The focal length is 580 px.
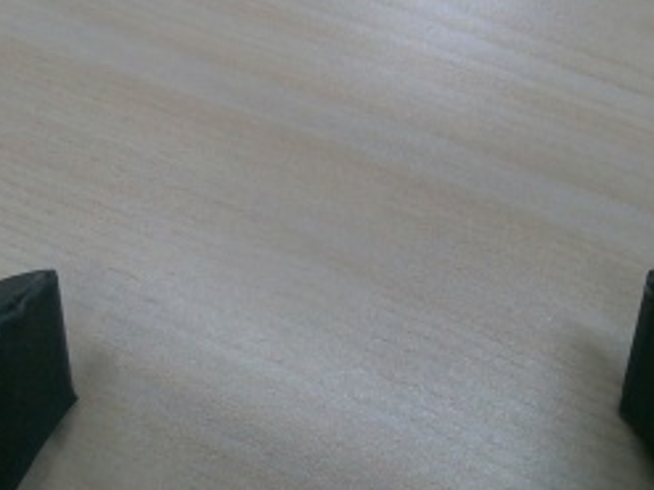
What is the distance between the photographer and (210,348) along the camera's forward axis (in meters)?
0.104

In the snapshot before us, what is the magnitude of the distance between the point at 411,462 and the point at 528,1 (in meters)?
0.115

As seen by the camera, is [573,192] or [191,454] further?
[573,192]

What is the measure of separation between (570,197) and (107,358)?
9.7 cm

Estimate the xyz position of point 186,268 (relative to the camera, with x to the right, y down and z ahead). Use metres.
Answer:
(-0.027, 0.005, 0.110)

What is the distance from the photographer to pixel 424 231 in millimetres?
117

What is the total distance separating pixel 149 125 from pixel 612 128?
0.336 ft

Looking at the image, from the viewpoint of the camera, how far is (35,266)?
10.8 cm

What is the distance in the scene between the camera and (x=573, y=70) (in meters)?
0.138

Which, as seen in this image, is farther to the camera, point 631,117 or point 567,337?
point 631,117

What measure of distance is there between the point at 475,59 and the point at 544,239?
1.88 inches

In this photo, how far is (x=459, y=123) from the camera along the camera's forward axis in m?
0.129

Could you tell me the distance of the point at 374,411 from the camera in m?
0.101

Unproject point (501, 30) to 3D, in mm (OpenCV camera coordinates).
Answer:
(42, -52, 142)

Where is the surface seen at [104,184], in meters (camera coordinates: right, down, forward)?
(-0.046, -0.013, 0.117)

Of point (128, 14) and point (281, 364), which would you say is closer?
point (281, 364)

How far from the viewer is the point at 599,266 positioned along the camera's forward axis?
116 mm

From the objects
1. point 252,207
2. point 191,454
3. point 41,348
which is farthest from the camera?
point 252,207

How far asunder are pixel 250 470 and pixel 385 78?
8.9 cm

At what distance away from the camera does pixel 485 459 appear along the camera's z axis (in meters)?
0.099

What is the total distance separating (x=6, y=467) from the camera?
0.068m

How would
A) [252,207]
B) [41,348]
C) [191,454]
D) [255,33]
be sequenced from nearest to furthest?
[41,348], [191,454], [252,207], [255,33]
